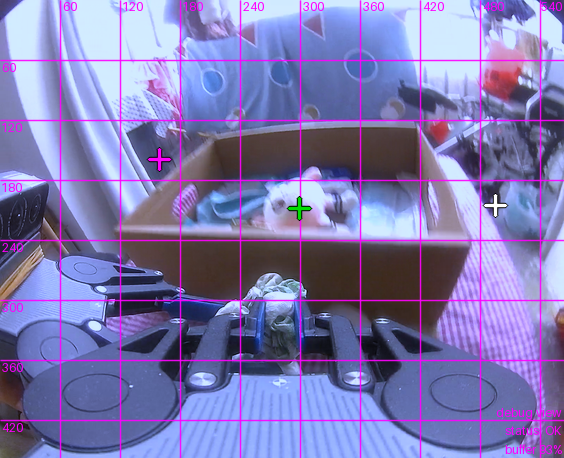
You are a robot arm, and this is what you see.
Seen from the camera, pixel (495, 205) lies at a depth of 885 millimeters.
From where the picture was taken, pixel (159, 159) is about 1523 millimeters away.
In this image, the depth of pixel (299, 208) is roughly 308 millimeters.
